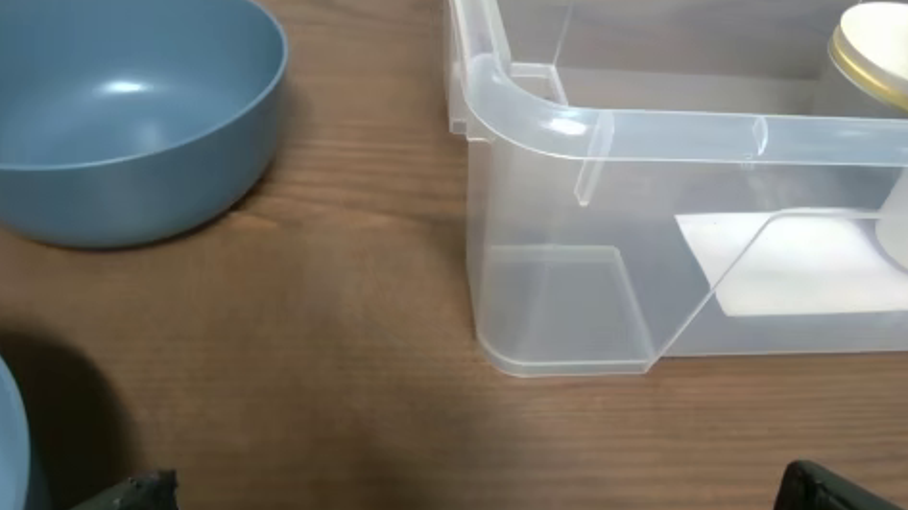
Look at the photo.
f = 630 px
In a left-to-right scan of the image, is the container at pixel (676, 202) met before or after the midpoint?

after

Which vertical line of a 3x3 composition grid lies closer to the blue bowl at pixel (79, 92): right or left?

left

